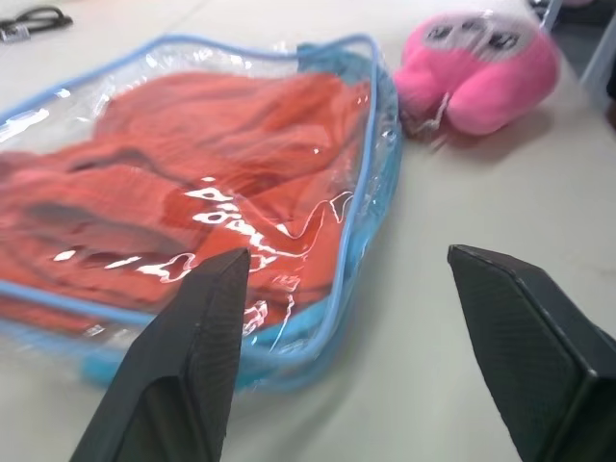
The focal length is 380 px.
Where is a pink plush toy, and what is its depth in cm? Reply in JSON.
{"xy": [477, 69], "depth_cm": 22.8}
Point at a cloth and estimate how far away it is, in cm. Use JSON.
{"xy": [199, 166], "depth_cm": 19.2}
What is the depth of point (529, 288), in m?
0.070
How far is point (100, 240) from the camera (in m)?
0.163
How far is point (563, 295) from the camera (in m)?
0.068
